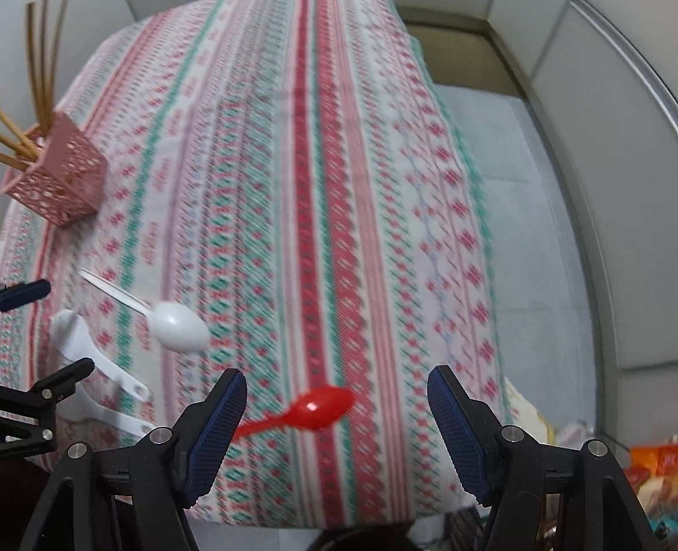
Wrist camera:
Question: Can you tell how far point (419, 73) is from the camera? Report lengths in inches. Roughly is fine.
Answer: 11 inches

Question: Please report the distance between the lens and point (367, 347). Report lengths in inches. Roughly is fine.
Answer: 8 inches

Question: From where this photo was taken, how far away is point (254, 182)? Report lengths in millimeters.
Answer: 244 millimeters

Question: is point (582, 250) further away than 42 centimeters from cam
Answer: yep

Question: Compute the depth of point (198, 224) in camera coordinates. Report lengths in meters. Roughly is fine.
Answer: 0.24 meters

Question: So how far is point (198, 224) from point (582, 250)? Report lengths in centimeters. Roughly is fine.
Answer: 74 centimeters

